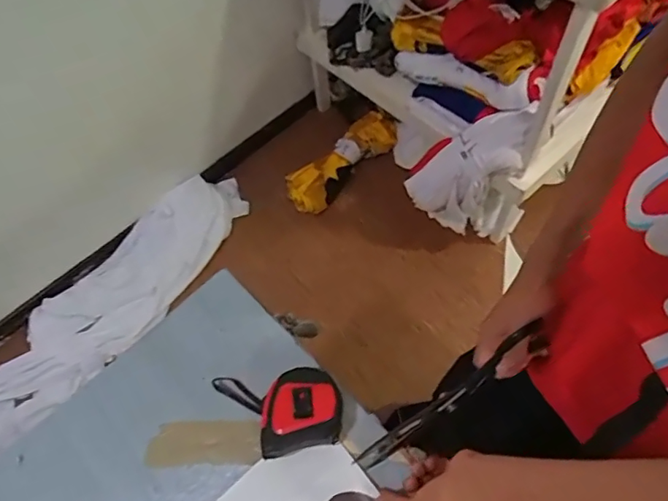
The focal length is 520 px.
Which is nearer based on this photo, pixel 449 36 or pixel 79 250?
pixel 449 36

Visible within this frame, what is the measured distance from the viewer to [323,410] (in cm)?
55.4

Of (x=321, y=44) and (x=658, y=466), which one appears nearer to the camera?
(x=658, y=466)

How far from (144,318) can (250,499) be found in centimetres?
97.9

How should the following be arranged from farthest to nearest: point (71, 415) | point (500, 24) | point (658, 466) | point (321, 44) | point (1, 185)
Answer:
point (321, 44), point (1, 185), point (500, 24), point (71, 415), point (658, 466)

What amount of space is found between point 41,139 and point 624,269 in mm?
1275

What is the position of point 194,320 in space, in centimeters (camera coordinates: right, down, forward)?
(-17.7, 8.9, 66.0)

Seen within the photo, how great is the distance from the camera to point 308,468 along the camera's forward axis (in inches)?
22.56

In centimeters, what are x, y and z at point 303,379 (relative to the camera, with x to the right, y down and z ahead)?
(-3.4, 14.3, 57.9)

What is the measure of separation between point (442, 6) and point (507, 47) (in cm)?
19.1

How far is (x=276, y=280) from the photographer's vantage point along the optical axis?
1.424m

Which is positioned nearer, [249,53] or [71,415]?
[71,415]

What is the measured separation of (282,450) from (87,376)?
96.2cm

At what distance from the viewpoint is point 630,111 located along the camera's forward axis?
46.4cm

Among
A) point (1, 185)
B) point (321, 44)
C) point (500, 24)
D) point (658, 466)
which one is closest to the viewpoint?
point (658, 466)

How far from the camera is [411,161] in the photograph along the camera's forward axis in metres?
1.586

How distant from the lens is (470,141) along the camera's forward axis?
3.756 ft

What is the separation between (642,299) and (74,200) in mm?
1427

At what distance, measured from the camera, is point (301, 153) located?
166.5 cm

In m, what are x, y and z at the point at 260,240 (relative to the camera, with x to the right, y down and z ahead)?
(-0.213, -0.029, 1.518)

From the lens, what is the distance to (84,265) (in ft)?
4.847

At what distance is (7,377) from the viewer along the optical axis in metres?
1.343

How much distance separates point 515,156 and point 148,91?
88.8cm
